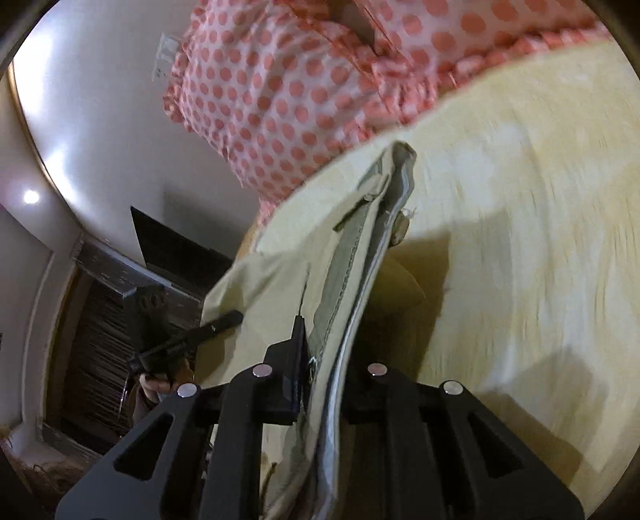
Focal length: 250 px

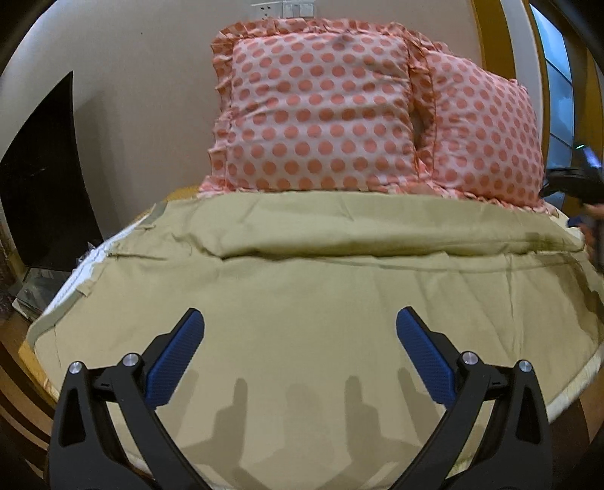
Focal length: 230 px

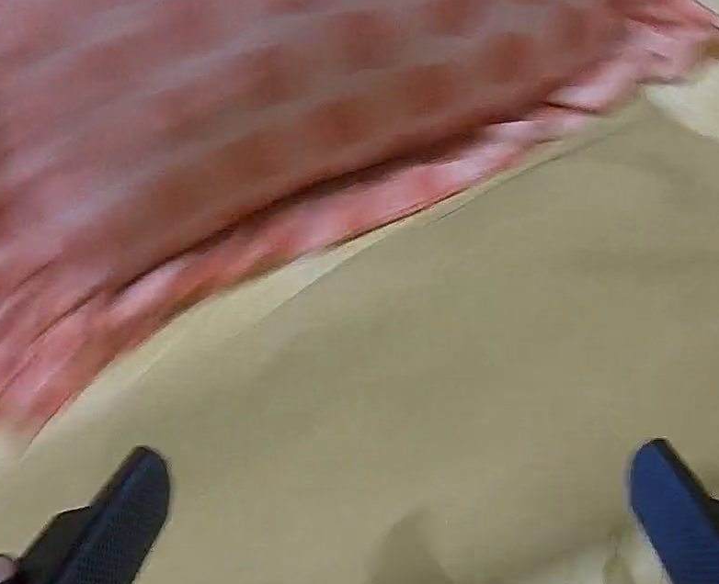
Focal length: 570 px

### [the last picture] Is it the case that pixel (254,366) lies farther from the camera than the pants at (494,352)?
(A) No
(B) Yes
B

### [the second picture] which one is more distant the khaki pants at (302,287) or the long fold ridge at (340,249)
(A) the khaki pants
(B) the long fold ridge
B

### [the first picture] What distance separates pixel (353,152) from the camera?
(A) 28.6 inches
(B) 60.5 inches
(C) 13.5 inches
C

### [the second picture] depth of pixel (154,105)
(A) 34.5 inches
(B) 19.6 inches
B

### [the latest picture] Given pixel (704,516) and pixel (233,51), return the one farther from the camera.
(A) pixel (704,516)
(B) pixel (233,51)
B

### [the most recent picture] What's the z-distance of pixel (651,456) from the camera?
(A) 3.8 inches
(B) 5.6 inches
A

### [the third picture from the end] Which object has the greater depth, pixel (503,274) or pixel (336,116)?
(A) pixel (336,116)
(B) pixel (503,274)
A

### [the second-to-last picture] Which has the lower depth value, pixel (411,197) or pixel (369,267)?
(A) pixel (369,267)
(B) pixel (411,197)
A

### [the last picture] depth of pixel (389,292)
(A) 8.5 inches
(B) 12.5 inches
A

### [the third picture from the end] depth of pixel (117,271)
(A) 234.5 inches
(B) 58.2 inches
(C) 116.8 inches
C

